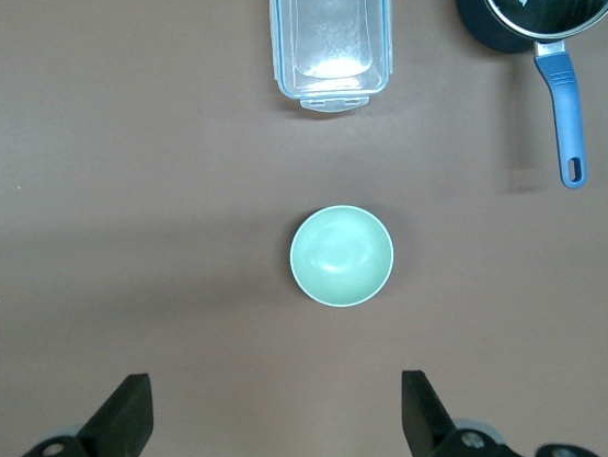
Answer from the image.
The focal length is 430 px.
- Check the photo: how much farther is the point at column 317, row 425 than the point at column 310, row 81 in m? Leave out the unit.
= 0.143
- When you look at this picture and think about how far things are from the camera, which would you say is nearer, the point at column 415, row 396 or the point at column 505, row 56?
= point at column 415, row 396
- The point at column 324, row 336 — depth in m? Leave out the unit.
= 0.620
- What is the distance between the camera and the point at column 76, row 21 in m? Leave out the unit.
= 0.545
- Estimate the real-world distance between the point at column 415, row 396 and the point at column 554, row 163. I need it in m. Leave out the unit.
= 0.573
